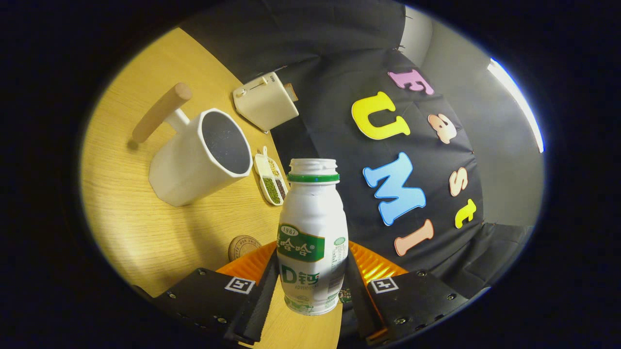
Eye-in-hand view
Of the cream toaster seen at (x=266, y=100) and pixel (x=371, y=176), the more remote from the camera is pixel (x=371, y=176).
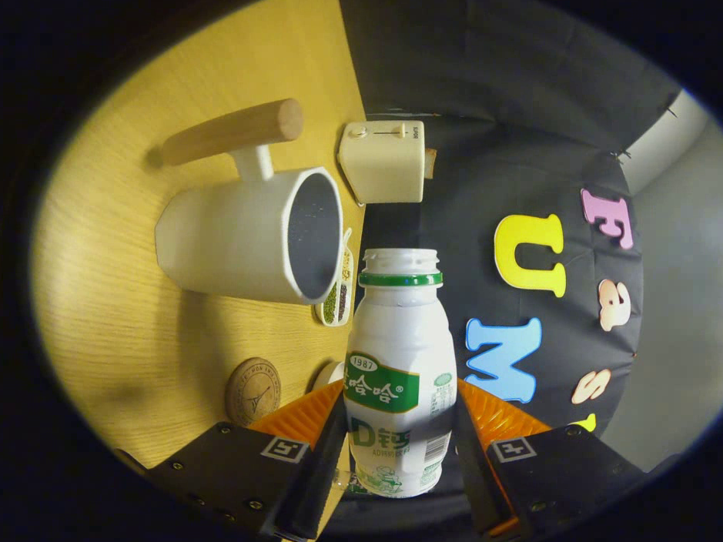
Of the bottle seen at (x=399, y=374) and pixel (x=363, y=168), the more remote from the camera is pixel (x=363, y=168).
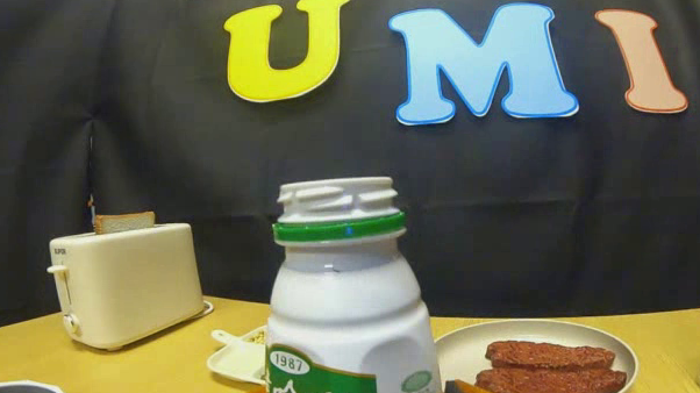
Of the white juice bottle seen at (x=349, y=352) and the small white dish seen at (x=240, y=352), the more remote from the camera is the small white dish.
